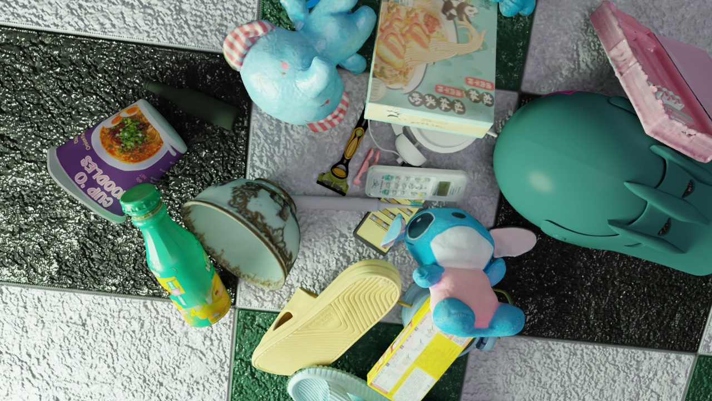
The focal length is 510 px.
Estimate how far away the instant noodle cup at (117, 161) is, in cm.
63.1
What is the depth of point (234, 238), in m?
0.61
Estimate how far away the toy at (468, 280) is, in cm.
65.6
